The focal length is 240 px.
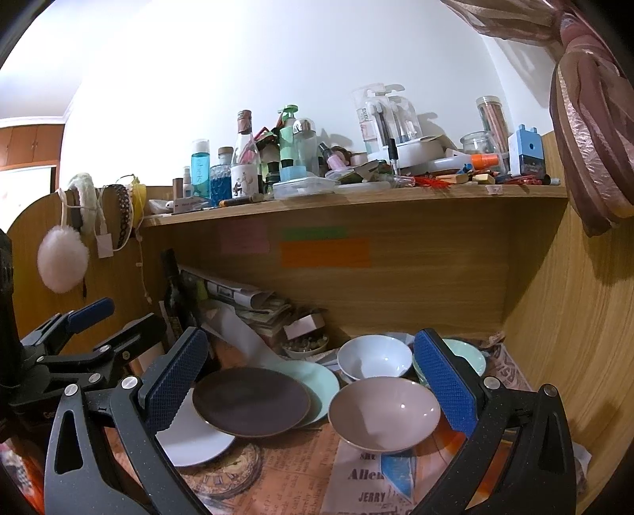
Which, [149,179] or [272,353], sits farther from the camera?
[149,179]

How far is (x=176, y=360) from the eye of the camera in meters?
0.079

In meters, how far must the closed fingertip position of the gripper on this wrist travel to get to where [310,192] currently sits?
0.190

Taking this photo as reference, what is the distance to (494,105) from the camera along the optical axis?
10.98 inches

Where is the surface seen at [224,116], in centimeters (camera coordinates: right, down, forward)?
(-23.5, -39.6, 54.9)

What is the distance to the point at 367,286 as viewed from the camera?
51.4 cm

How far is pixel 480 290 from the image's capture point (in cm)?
42.5

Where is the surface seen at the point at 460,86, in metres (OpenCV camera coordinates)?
(0.324, -0.380, 0.352)

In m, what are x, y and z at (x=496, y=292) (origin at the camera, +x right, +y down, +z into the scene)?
(0.395, 0.063, 0.410)

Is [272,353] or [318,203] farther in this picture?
[272,353]

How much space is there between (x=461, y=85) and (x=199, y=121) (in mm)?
690

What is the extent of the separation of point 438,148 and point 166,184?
75.4 cm

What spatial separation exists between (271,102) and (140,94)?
697mm

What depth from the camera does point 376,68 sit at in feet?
1.327

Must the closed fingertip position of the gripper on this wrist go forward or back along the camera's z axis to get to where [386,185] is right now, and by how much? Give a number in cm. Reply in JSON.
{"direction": "forward", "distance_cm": 13.7}

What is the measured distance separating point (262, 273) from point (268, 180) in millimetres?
279

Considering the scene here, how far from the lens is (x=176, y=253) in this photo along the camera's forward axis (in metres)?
0.556

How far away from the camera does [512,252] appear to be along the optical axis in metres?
0.370

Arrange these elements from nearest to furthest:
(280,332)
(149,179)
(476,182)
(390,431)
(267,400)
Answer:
1. (476,182)
2. (390,431)
3. (267,400)
4. (280,332)
5. (149,179)

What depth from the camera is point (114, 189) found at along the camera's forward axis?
358 millimetres

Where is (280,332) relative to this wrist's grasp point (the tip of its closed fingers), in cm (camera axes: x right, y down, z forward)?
(-6.7, 11.6, 38.8)

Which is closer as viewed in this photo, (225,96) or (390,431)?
(390,431)

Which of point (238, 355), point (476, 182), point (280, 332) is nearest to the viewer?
point (476, 182)

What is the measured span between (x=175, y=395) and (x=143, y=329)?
0.066m

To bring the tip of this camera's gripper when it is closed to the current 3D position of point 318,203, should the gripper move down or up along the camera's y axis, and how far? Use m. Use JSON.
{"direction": "up", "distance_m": 0.108}

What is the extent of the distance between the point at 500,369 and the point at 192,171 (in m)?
0.771

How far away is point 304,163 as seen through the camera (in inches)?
15.49
